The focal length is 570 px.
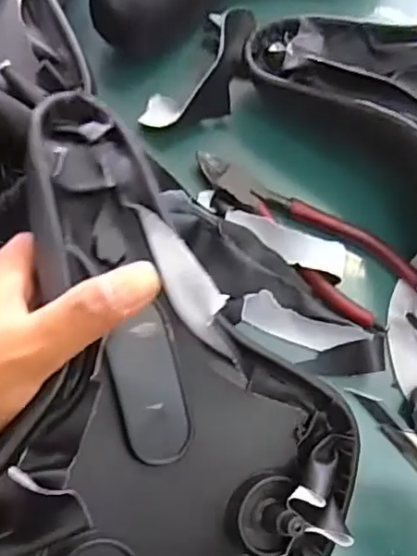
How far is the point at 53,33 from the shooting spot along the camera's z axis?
33.6cm

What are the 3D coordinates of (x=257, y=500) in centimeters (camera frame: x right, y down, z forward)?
(2.3, 10.8, 25.5)

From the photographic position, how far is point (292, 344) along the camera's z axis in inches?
13.64

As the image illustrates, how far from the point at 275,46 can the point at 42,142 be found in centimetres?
17.6

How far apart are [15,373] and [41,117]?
111 mm

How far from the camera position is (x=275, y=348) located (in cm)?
34.7

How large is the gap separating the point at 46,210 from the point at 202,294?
7.1 cm

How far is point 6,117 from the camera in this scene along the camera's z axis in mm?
281

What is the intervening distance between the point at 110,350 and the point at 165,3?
0.230m

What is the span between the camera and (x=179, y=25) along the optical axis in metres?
0.390

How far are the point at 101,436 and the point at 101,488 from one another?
24 millimetres

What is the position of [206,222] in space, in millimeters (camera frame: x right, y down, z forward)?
(-1, -27, 353)

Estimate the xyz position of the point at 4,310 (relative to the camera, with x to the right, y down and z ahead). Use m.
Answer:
(-0.080, 0.015, 0.228)

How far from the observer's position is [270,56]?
37.4cm

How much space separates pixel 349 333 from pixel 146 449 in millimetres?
154

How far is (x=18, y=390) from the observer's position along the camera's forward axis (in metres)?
0.208

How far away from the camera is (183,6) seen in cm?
38.7

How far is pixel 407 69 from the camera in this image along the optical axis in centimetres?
36.5
